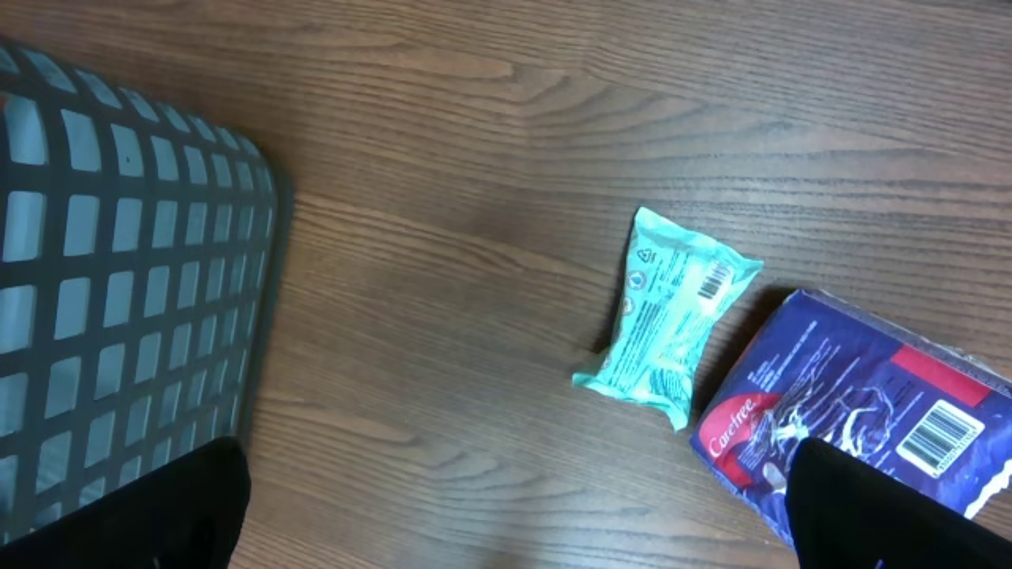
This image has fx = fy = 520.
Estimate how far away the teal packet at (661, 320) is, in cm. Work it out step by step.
Real size ≈ 12.1 cm
Edge pixels: (625, 401), (701, 234)
Size in the image = √((701 - 625)² + (401 - 234)²) = 183 px
Depth = focal length × real size / size in the image = 520 × 12.1 / 183 = 34.4 cm
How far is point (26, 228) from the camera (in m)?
0.187
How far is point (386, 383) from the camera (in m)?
0.401
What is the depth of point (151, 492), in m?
0.074
